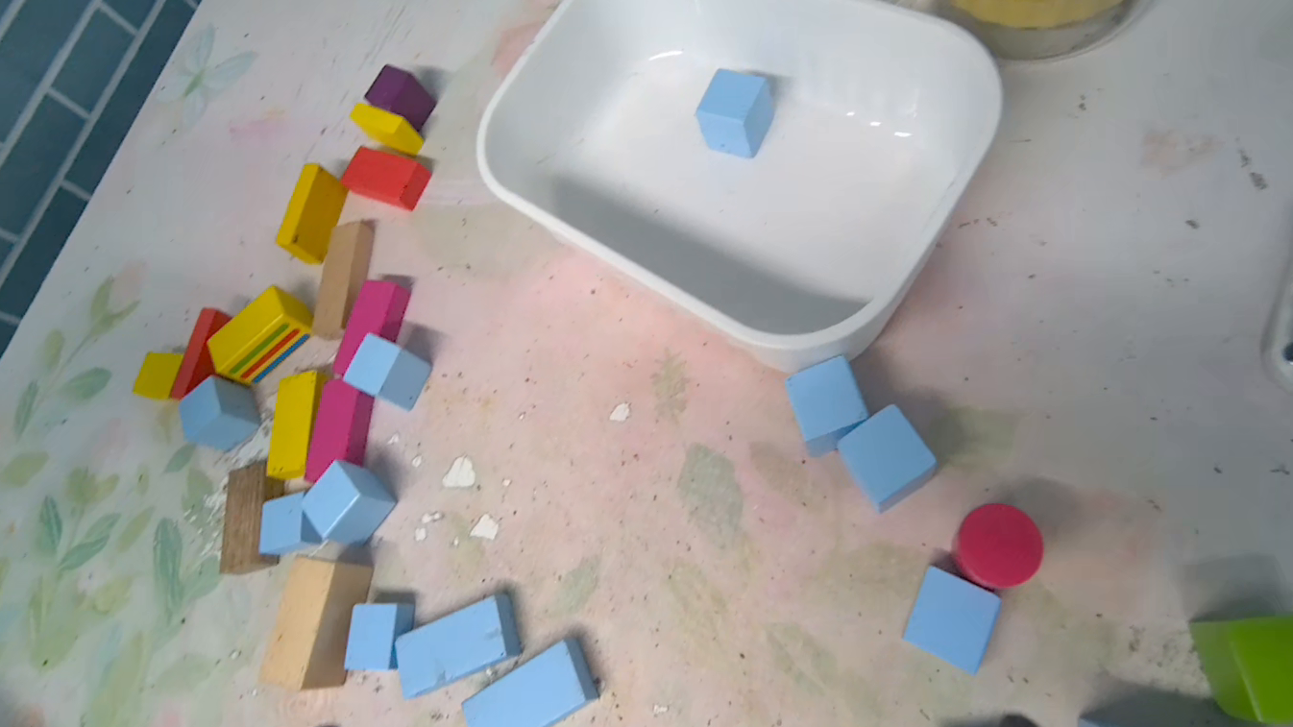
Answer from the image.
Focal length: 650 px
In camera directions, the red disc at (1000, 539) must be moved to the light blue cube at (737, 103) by 8.9 cm to the left, 19.8 cm up and 10.2 cm forward.
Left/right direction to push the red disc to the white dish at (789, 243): left.
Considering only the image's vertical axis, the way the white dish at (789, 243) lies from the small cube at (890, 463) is up.
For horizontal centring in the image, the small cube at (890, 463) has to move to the left.
